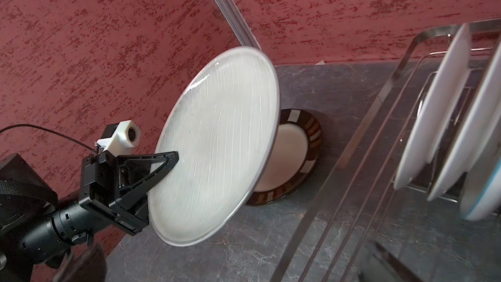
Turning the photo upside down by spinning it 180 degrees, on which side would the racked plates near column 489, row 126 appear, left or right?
Left
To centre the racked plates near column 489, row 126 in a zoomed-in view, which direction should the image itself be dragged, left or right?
Left
